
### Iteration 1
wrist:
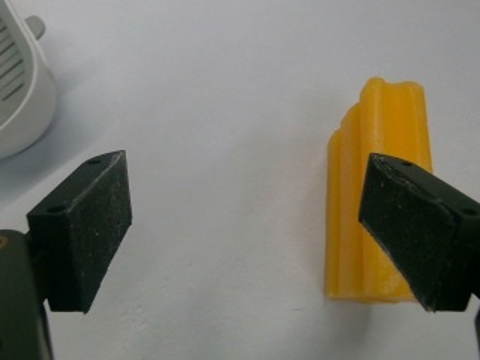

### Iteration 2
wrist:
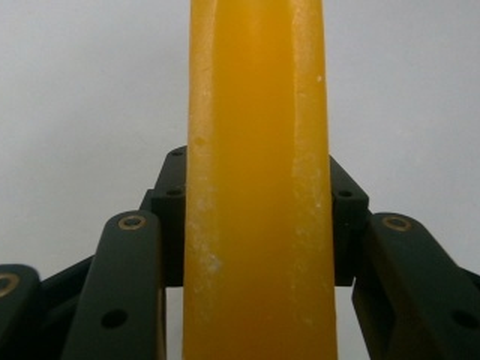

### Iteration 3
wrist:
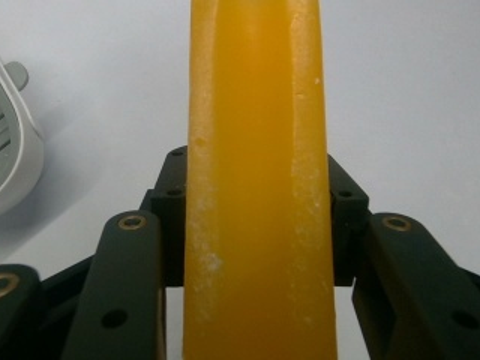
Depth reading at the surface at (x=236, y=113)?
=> 7.6 cm
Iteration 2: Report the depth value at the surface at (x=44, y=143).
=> 17.7 cm
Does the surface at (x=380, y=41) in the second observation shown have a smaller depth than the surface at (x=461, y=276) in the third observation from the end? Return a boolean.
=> false
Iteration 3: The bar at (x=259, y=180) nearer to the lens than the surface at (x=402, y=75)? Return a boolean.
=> true
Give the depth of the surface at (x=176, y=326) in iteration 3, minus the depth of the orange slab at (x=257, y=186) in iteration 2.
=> 12.1 cm
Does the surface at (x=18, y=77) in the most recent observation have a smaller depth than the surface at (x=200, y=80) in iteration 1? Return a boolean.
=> true
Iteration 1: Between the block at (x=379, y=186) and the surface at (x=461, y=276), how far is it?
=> 3.2 cm
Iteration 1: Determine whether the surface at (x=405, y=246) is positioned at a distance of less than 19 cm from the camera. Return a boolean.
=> true
